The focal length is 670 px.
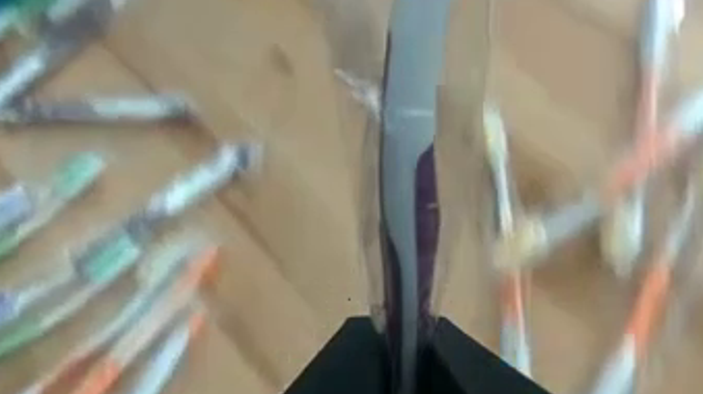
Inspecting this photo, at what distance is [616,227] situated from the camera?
32.6cm

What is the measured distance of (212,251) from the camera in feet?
1.213

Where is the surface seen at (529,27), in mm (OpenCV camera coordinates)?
(104, -98, 401)

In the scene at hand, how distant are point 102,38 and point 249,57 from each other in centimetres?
10.8

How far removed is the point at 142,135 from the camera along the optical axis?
415mm

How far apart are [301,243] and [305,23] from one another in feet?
0.487

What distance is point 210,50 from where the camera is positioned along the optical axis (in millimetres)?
435

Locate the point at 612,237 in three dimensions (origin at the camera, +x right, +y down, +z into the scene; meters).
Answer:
(0.125, 0.020, 0.325)

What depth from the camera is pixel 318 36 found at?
0.425 meters

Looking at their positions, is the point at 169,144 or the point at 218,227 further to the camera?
the point at 169,144

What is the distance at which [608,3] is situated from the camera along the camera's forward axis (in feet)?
1.306

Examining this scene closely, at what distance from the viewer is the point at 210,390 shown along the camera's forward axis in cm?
33.8

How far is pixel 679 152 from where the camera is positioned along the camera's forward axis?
33.9 centimetres

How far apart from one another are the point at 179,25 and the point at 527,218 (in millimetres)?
257

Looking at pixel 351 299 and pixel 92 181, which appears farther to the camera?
pixel 92 181

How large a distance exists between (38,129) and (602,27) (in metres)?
0.348

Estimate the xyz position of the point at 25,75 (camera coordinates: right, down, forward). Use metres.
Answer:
(-0.212, -0.079, 0.442)

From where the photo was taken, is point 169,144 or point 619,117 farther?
point 169,144

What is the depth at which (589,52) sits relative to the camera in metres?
0.386

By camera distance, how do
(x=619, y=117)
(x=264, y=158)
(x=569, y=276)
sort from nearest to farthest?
1. (x=569, y=276)
2. (x=619, y=117)
3. (x=264, y=158)

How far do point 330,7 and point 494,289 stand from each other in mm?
205

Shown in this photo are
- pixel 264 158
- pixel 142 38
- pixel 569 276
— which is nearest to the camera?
pixel 569 276

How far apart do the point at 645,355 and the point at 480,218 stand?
4.06 inches
